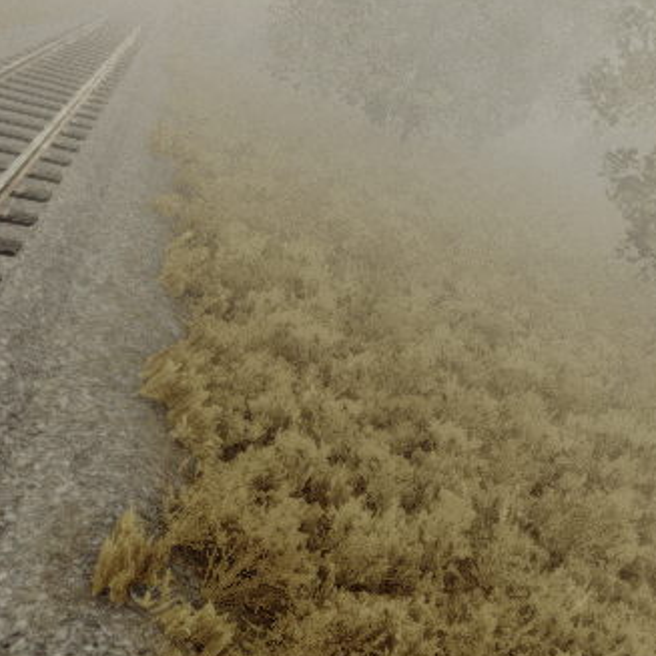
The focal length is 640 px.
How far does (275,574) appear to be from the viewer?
14.2ft

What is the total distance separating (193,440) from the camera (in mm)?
5910

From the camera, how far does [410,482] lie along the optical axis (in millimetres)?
6019

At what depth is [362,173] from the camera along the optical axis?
18.3 metres

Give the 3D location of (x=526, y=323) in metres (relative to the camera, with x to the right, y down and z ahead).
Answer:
(3.60, -0.07, 11.15)

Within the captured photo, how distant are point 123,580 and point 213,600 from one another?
82 centimetres

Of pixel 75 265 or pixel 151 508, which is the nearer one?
pixel 151 508

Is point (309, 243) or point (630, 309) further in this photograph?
point (630, 309)

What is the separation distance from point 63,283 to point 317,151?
12.9 metres

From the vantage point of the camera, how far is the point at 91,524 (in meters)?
4.43

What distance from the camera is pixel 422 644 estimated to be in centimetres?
403

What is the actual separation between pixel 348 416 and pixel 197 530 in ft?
8.71

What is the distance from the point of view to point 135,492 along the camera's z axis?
4.83 meters

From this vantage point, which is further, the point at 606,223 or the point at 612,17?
the point at 606,223

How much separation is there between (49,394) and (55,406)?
0.60 feet

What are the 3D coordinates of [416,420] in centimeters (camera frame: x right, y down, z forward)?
(99, 102, 691)

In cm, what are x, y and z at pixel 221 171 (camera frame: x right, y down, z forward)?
(-217, -335, 1464)

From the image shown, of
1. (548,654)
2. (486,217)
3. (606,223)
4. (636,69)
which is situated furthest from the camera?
(606,223)

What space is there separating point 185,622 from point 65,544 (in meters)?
0.91

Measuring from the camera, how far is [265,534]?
422cm

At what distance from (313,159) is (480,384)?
11640 millimetres

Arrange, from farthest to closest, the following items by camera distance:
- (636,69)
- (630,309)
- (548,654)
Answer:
(636,69), (630,309), (548,654)
